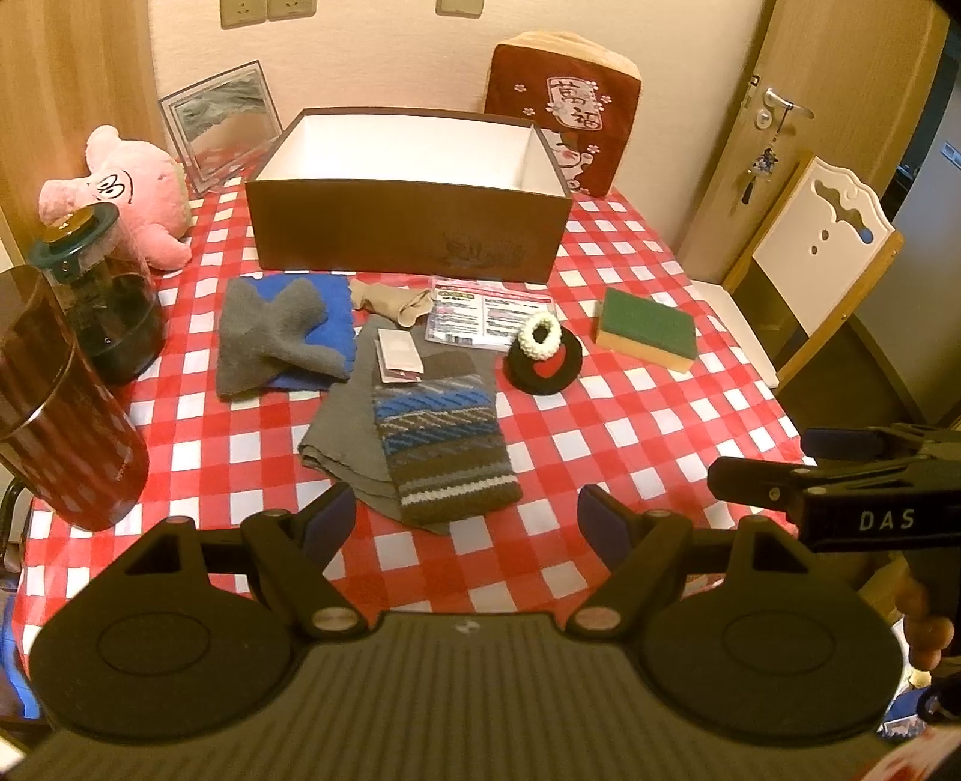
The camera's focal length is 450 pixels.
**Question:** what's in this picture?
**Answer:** A gripper faces a table with a red and white checkered cloth, holding an open brown box, folded fabric items, a sponge, hair ties, a pink plush toy and some containers.

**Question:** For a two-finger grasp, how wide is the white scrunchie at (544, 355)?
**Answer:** 0.041 m

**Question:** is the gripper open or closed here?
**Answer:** The gripper is open, with its two fingers spread apart.

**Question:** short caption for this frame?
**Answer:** Gripper over cluttered checkered table

